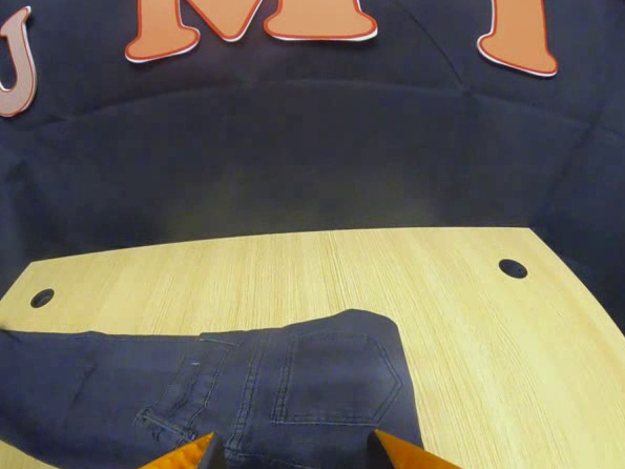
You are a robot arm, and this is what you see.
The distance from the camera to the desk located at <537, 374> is 0.16 m.
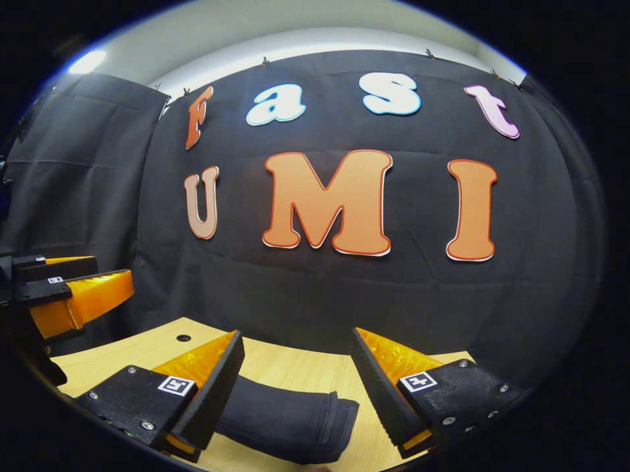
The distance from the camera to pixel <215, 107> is 0.34 m.
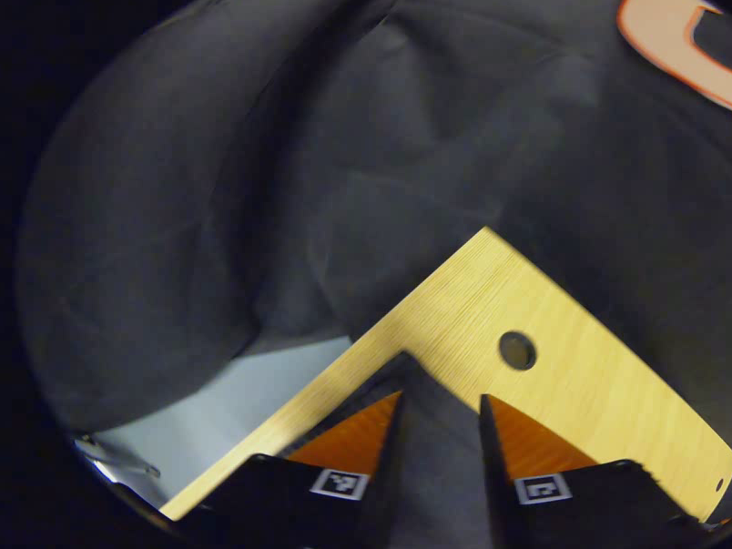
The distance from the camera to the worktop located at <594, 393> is 0.27 m.
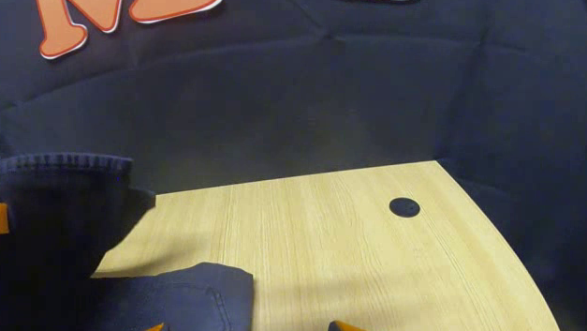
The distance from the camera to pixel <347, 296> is 0.17 m.
